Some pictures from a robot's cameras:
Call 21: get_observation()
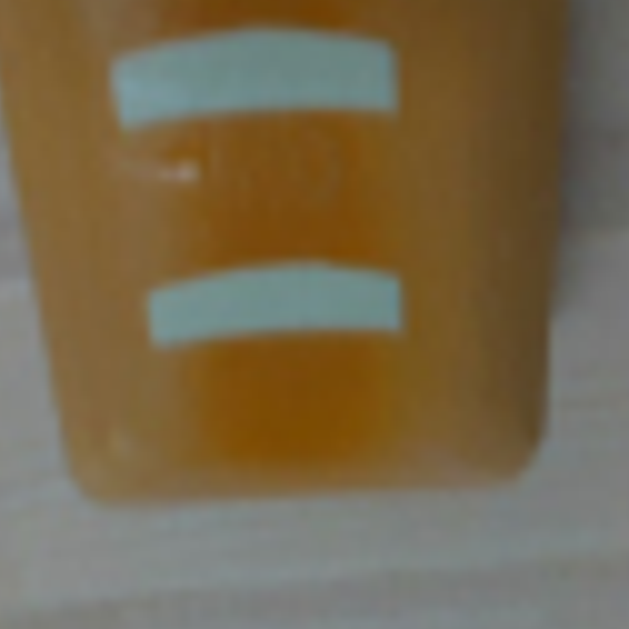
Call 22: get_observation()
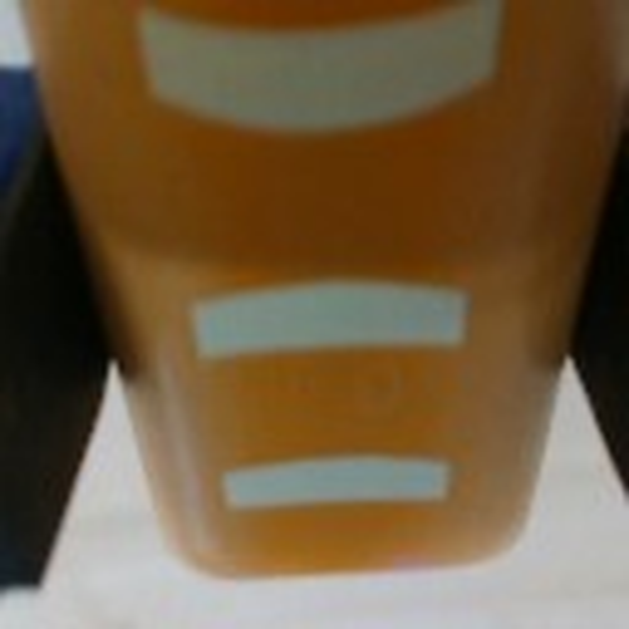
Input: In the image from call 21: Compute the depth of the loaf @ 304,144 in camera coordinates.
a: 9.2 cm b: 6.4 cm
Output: a
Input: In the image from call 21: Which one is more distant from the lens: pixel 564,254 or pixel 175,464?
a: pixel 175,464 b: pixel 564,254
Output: b
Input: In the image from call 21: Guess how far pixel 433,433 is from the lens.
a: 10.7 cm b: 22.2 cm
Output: a
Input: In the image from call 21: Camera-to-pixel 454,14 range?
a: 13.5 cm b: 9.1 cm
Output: b
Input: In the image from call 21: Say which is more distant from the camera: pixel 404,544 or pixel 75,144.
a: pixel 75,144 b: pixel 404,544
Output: b
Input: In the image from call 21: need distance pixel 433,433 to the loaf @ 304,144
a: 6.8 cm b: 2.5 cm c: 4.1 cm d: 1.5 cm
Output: b
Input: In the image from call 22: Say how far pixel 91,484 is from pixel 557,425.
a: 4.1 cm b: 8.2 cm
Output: b
